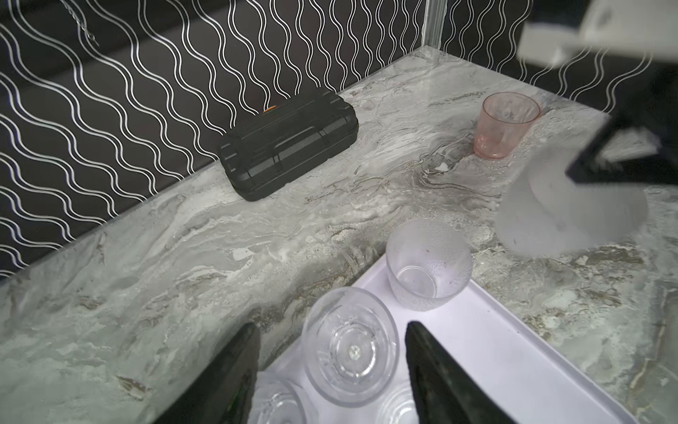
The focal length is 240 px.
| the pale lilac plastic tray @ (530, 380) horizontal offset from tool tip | Right 196 millimeters |
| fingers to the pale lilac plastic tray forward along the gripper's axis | 72 millimeters |
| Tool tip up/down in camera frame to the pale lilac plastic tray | Down |
